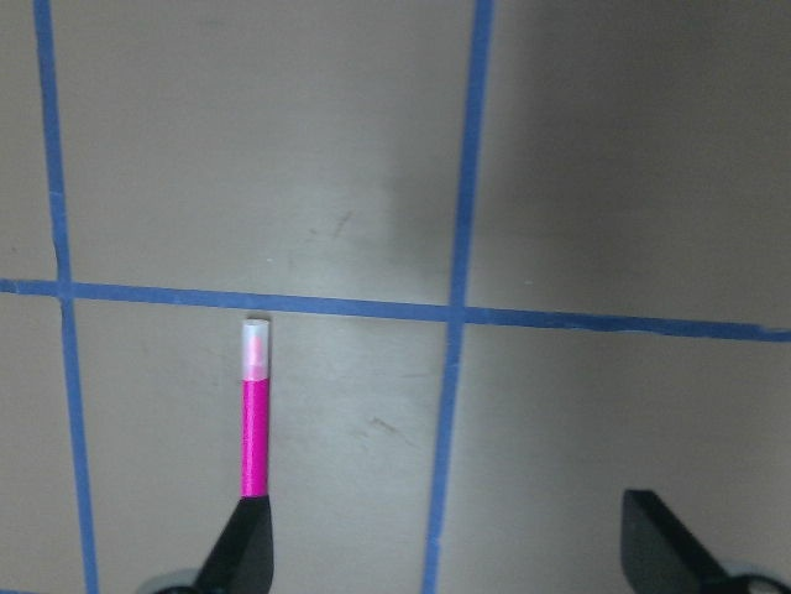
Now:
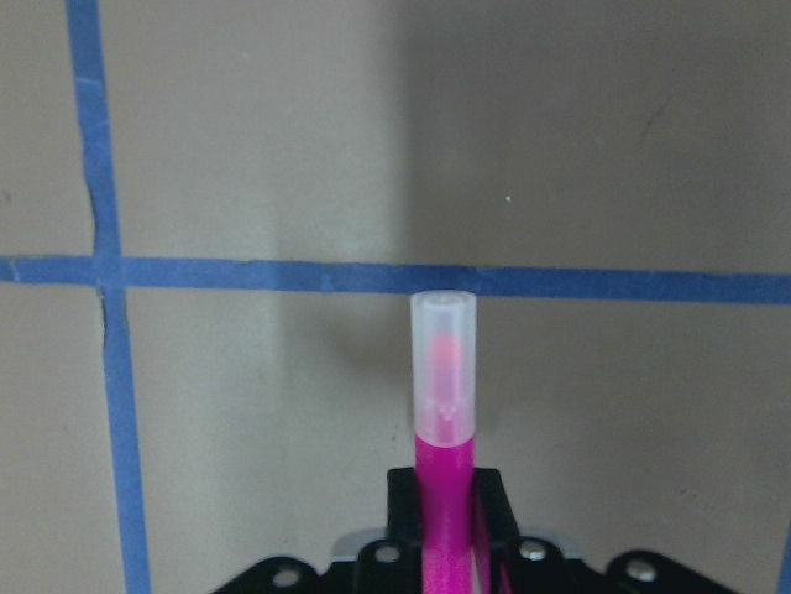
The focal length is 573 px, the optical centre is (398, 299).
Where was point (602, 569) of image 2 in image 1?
on the gripper
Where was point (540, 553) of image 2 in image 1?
on the gripper
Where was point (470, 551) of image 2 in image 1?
on the gripper
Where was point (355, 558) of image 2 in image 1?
on the gripper
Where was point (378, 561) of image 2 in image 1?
on the gripper
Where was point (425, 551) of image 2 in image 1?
on the gripper
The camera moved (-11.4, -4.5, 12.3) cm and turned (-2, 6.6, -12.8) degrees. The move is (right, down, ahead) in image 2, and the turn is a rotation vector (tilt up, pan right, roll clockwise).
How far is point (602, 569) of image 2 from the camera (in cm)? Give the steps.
Same point in image 1: it moves with the camera, so can't triangulate
Depth by eye ≈ 10.3 cm
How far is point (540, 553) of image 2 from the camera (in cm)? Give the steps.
Same point in image 1: it moves with the camera, so can't triangulate
Depth by eye ≈ 11.2 cm
